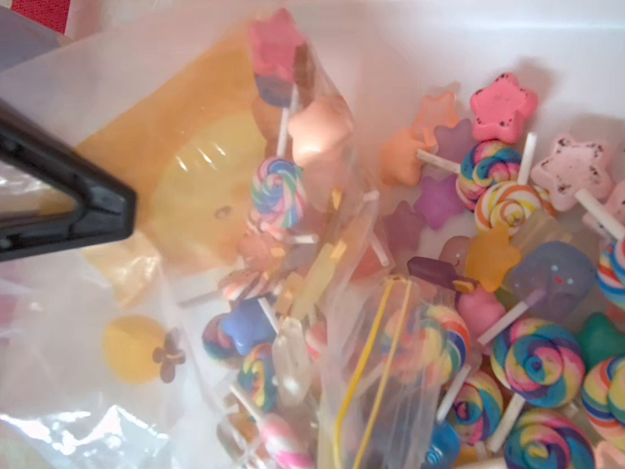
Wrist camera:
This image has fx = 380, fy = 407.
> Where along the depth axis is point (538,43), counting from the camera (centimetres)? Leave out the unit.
13.7
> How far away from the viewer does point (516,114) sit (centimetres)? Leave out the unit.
12.9
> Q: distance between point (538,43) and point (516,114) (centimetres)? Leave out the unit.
3.1
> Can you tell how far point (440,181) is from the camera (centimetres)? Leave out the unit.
15.5
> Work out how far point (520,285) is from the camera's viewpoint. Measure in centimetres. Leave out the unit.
11.7
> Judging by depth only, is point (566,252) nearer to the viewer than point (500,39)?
Yes.
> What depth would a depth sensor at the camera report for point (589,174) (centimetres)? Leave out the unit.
11.2
